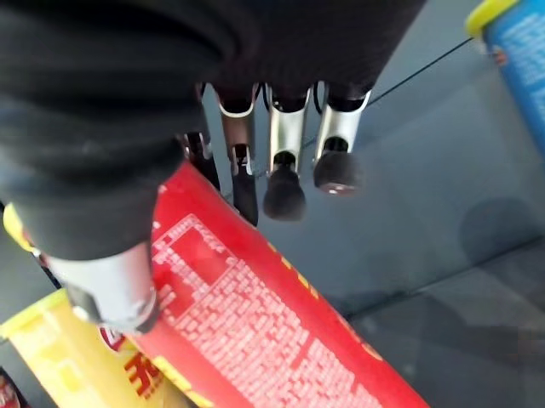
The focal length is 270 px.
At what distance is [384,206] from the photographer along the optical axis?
36.4 centimetres

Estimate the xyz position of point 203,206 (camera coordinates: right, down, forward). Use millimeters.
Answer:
(-22, -4, 105)

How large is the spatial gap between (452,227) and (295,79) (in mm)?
385

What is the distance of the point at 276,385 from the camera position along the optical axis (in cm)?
9.7

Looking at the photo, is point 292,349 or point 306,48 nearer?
point 306,48

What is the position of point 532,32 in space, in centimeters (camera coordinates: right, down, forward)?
(11.4, -7.7, 10.8)

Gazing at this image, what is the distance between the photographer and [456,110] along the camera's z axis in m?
0.323

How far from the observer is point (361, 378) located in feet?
0.351

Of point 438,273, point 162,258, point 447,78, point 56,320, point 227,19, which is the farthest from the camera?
point 438,273

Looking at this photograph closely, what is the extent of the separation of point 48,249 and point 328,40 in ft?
0.248

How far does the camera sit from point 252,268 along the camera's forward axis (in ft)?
0.344

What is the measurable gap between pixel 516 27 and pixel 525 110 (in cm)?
3.6

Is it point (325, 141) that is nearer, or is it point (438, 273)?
point (325, 141)

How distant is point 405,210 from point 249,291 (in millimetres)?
331

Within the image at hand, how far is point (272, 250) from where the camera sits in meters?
0.115

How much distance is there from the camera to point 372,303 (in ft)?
1.326

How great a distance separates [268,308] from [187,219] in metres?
0.046

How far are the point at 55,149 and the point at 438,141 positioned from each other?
397 mm

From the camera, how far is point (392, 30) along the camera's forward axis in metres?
0.061

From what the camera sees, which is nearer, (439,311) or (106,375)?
(106,375)

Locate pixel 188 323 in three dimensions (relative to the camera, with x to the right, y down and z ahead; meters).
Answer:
(-0.025, 0.038, 0.096)

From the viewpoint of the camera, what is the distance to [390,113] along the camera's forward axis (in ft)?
1.084

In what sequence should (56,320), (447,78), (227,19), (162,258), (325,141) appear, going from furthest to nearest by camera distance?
1. (447,78)
2. (56,320)
3. (325,141)
4. (162,258)
5. (227,19)
